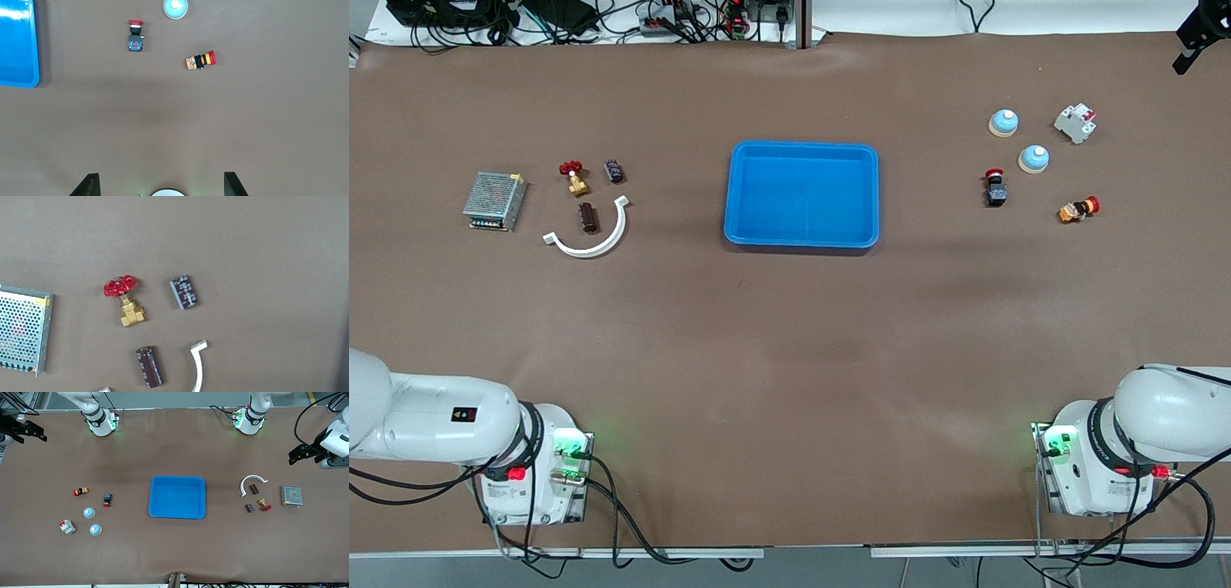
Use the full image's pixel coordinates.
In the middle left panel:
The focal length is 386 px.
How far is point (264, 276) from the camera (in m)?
0.591
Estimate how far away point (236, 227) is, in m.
0.581
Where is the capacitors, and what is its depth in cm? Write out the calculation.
Position in the image: (150, 365)
Edge pixels: (144, 346), (154, 386)
Apparent size = √((154 - 144)² + (386 - 346)²) = 41 px
Real size ≈ 6.5 cm
Depth = focal length · real size / apparent size = 386 · 6.5 / 41 = 61.2 cm
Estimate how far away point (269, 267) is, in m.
0.588
